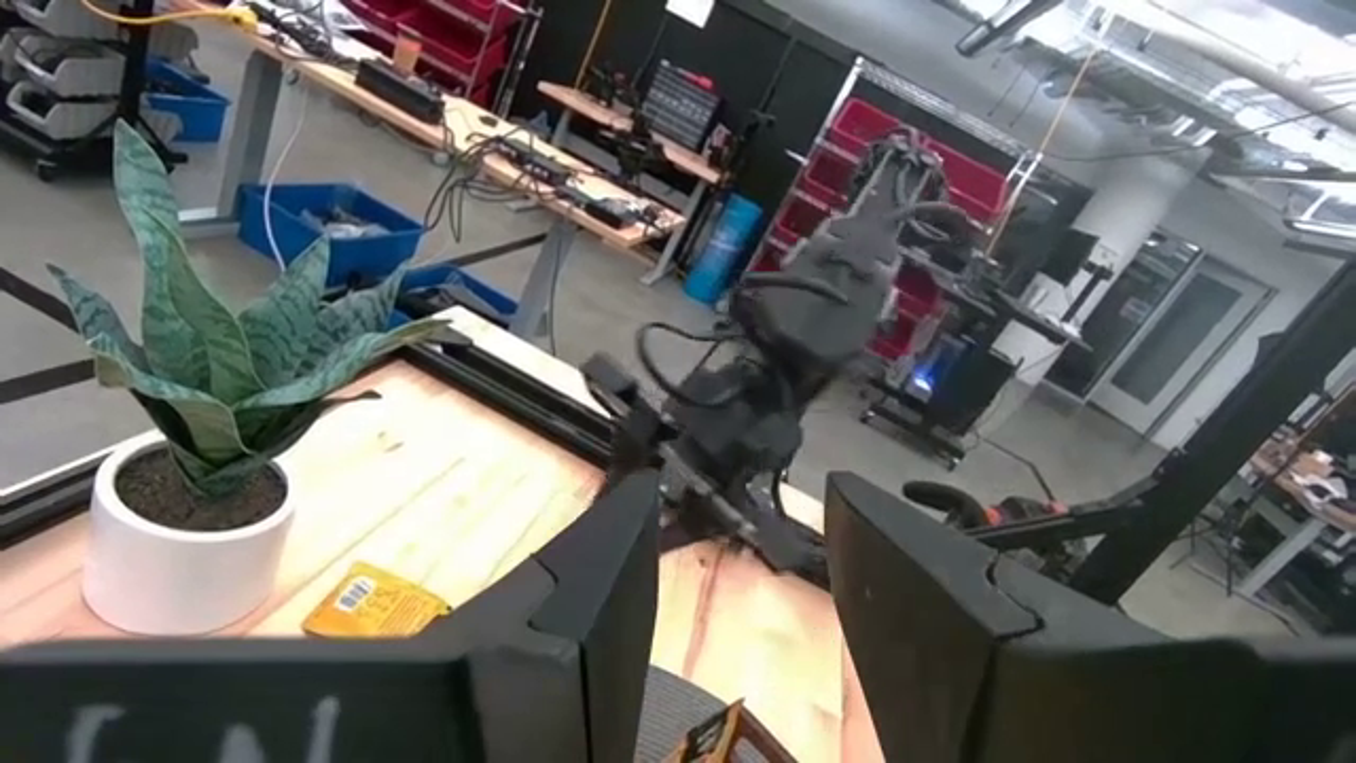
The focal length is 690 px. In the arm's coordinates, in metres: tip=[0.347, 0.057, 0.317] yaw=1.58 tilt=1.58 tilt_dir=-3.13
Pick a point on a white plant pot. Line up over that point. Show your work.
White plant pot: pixel (176, 581)
Spot straight below the gripper: below the picture
Gap right in the picture: about -0.177 m
Gap up in the picture: about 0.205 m
Picture right, in the arm's axes = (cos(yaw), sin(yaw)) = (cos(1.58), sin(1.58)) = (-0.009, 1.000)
Picture up, in the arm's axes = (-sin(yaw), cos(yaw)) = (-1.000, -0.009)
Move = gap right * picture right + gap up * picture up = -0.177 * (-0.009, 1.000) + 0.205 * (-1.000, -0.009) = (-0.203, -0.179) m
Goal = tip + move = (0.347, 0.057) + (-0.203, -0.179) = (0.144, -0.122) m
Length of the move = sqrt((-0.203)^2 + (-0.179)^2) = 0.271 m
Lined up before the move (within 0.02 m)? 0.271 >= 0.02, so no
